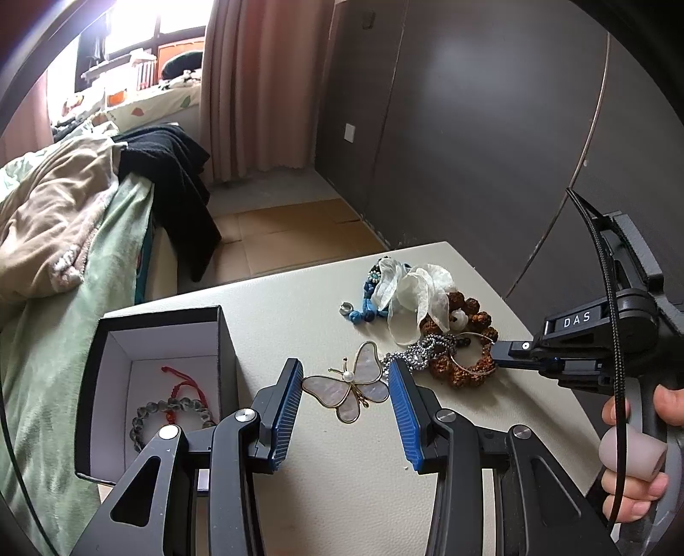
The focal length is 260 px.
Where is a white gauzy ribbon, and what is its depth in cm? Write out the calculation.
Position in the image: (417, 292)
Opposite edges: (372, 295), (448, 311)
Size in pixels = √((448 − 372)² + (311 − 295)²) = 78 px
Physical size ≈ 7.1 cm
Depth = focal length × physical size ÷ size in pixels = 260 × 7.1 ÷ 78 = 23.7 cm
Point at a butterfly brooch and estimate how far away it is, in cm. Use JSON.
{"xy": [359, 385], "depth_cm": 11.4}
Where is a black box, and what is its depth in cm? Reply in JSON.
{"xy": [124, 377], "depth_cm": 15.0}
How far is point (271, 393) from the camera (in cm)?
9.0
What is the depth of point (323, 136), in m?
1.344
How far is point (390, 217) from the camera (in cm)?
101.4
